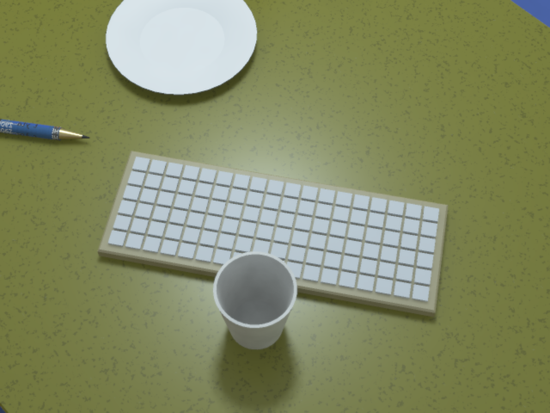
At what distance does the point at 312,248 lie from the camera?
97.6 centimetres

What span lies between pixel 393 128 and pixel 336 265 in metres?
0.20

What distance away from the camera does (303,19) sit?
1154 millimetres

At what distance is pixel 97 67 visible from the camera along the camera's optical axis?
111.4cm

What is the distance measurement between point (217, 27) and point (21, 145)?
28.1cm

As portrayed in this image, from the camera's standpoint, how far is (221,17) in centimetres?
114.6

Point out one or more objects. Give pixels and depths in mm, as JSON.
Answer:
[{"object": "plate", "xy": [180, 42], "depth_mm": 1129}, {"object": "keyboard", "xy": [281, 223], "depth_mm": 988}]

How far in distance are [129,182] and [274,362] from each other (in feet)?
0.84

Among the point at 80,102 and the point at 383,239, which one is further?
the point at 80,102

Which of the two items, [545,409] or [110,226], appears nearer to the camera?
[545,409]

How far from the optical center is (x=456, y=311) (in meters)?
0.96

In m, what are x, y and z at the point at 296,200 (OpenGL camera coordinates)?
(0.023, 0.006, -1.002)

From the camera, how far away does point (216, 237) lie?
97.9 centimetres

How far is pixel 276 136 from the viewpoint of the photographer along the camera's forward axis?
41.94 inches

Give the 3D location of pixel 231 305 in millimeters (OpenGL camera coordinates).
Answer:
(-44, -101, -936)

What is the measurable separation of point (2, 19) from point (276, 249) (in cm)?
47.5

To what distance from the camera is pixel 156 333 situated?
3.091 feet

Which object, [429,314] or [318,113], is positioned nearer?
[429,314]
